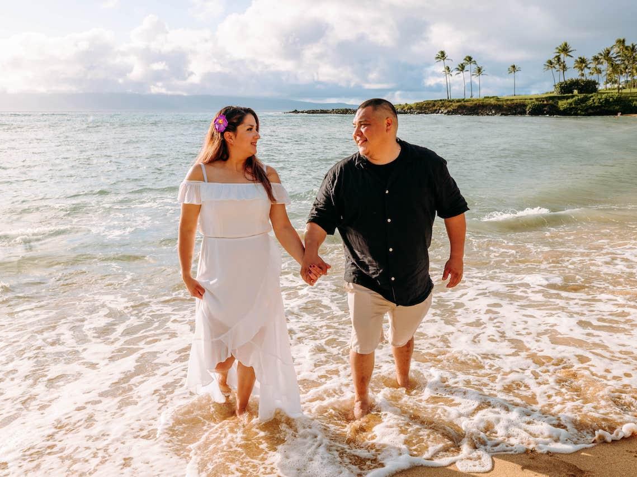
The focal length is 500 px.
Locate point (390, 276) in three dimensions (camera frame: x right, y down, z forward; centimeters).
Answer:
(53, 28, 367)

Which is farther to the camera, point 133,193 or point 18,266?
point 133,193

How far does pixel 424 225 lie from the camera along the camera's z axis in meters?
3.70

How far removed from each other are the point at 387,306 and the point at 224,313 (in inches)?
48.2

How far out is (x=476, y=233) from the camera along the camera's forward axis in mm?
10719

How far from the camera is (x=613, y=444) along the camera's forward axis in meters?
3.46

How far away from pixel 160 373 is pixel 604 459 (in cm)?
385

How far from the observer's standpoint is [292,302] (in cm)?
695

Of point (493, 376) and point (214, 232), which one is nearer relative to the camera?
point (214, 232)

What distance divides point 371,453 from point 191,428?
4.76ft

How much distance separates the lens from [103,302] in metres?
6.99

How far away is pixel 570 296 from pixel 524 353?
80.7 inches

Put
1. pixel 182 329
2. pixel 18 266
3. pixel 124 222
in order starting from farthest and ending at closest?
pixel 124 222, pixel 18 266, pixel 182 329

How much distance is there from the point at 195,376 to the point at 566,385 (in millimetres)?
3174

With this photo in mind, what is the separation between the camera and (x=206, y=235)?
3.67 meters

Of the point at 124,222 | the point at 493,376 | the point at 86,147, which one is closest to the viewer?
the point at 493,376

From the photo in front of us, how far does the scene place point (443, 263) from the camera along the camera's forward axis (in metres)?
8.58

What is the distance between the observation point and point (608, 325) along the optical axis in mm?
5561

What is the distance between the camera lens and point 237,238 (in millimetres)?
3639

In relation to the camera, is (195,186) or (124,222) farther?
(124,222)

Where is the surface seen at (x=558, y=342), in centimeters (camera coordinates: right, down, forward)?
(254, 110, 523)

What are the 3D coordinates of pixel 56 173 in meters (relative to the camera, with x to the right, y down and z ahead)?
(-9.86, -2.43, 18.94)

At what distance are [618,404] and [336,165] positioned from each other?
2.96 meters
